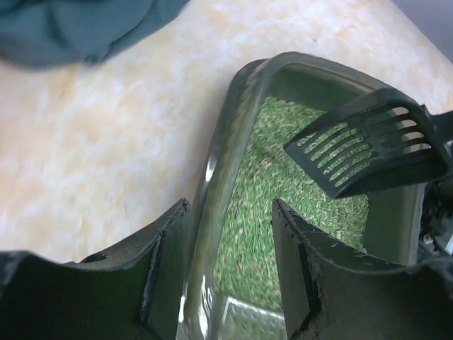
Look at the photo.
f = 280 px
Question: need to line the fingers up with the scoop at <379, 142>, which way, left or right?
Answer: Going by the photo, right.

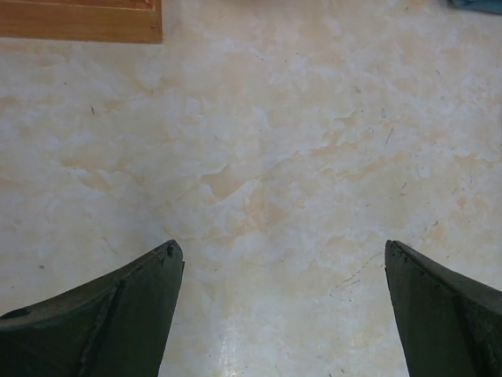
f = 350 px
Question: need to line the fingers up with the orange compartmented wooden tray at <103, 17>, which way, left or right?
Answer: Going by the photo, left.

